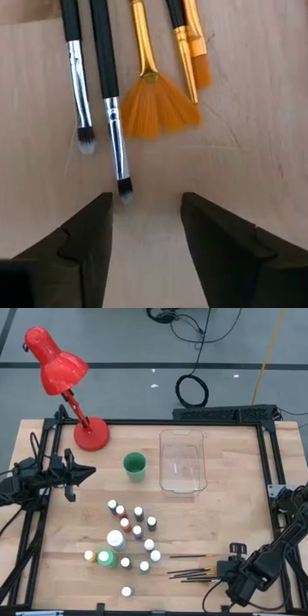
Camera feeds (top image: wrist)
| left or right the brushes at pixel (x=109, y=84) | left |
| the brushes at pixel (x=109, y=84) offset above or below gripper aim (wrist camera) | 4.5 cm up |
